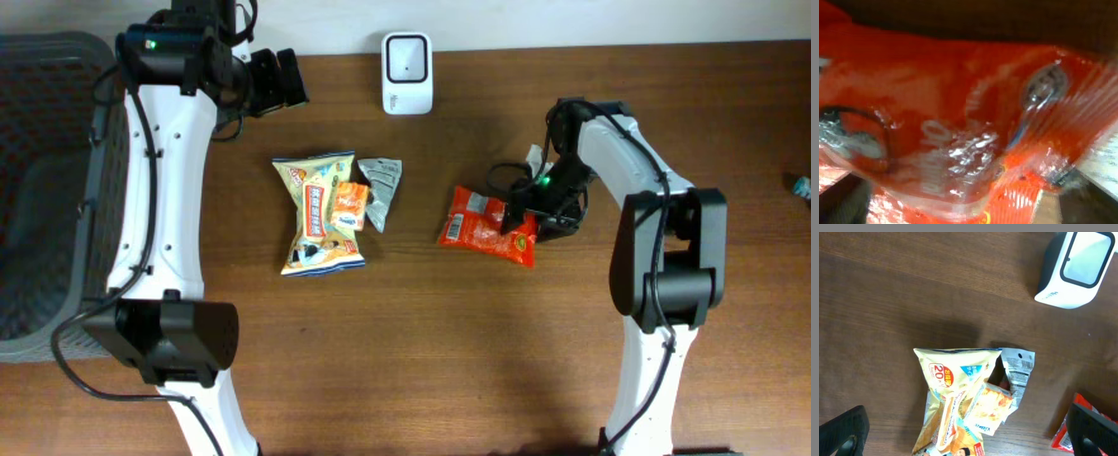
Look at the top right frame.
up or down in the picture so the gripper points at the crinkled red packet @ column 903, row 112
up

